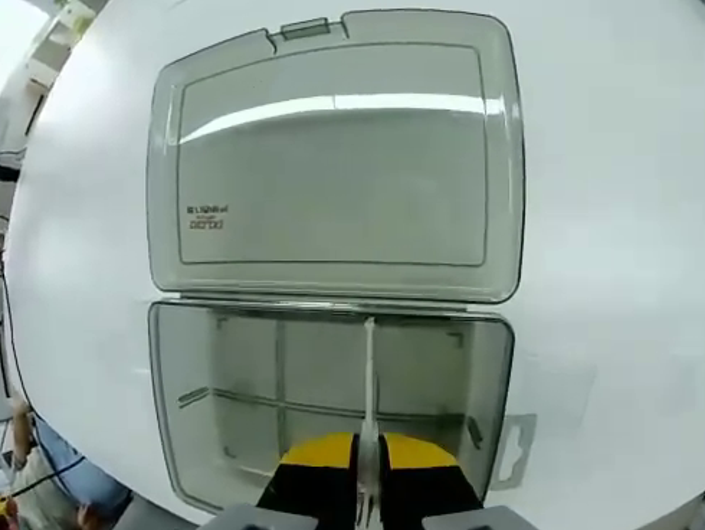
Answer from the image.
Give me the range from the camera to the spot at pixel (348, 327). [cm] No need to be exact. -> 15 cm.
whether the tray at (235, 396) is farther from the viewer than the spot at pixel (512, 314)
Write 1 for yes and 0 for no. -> 1
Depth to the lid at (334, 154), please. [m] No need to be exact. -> 0.12 m.
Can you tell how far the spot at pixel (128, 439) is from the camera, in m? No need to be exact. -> 0.18 m.
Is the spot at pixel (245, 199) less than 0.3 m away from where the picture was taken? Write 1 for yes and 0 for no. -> 1
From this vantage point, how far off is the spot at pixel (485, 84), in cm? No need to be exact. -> 9 cm.
